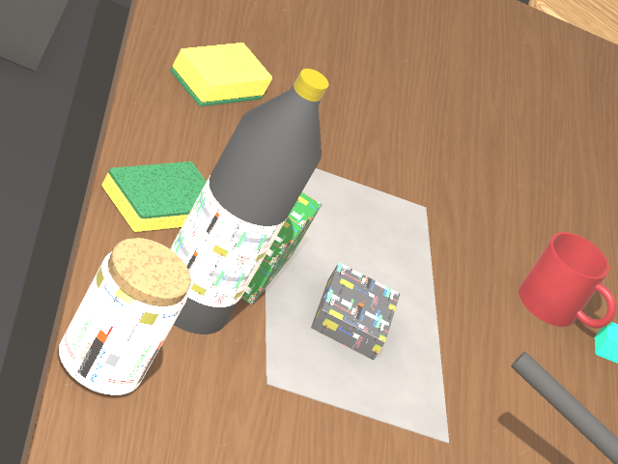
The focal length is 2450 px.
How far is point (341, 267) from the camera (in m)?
2.652
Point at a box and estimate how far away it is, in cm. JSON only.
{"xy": [355, 310], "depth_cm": 260.5}
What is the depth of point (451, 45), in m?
3.173
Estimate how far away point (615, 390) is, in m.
2.760
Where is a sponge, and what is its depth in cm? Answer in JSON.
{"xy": [154, 193], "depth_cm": 261.0}
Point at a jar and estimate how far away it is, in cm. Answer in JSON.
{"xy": [125, 316], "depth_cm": 231.1}
